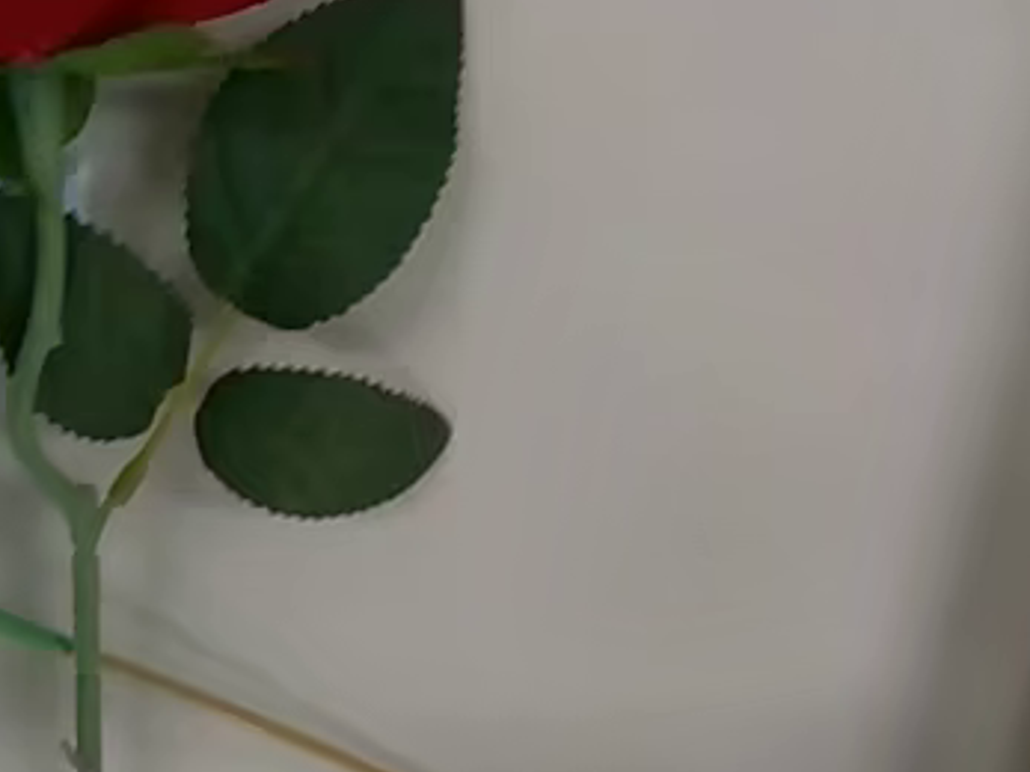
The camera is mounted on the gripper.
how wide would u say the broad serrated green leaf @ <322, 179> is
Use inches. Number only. 1.8
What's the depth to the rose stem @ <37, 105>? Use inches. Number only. 7.1
